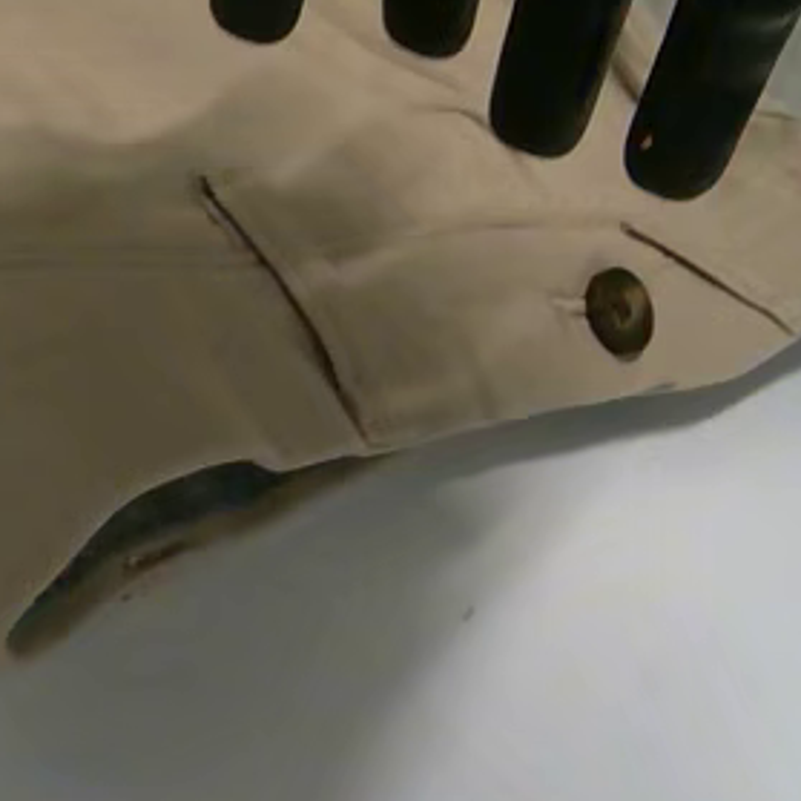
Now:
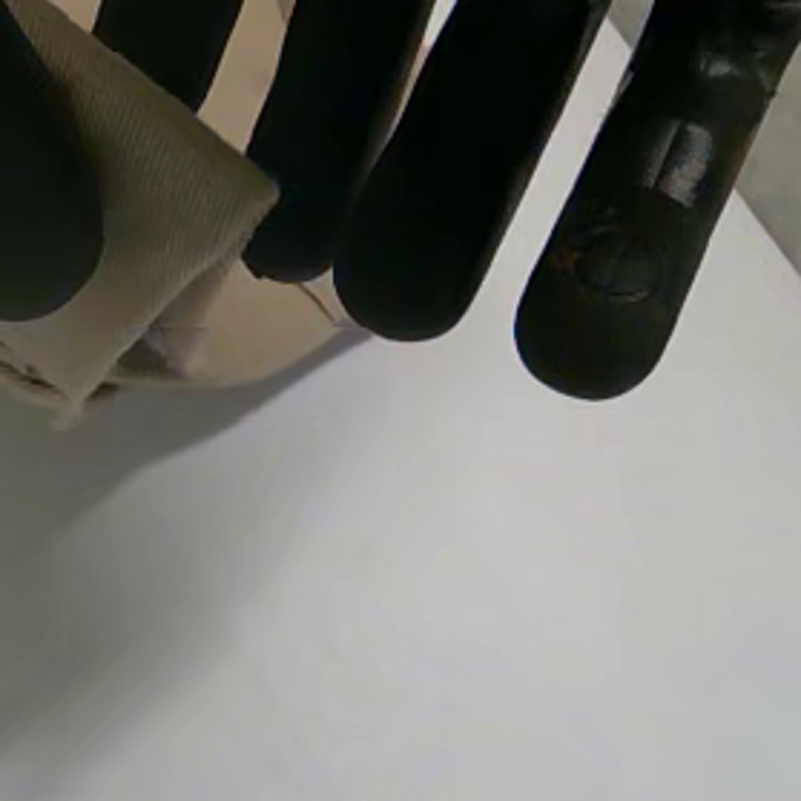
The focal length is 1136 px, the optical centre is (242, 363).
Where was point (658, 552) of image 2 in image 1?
out of view
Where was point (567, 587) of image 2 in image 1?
out of view
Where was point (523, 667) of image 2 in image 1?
out of view
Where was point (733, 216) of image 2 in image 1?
out of view
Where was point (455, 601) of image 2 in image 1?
out of view
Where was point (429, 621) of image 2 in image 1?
out of view
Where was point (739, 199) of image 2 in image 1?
out of view
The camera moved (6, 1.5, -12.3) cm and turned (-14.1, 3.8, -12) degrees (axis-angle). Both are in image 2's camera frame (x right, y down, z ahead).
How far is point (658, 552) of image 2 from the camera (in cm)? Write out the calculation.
Match in image 1: out of view, so can't triangulate
Depth ≈ 42.1 cm
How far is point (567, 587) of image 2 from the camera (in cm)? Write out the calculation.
Match in image 1: out of view, so can't triangulate
Depth ≈ 37.5 cm
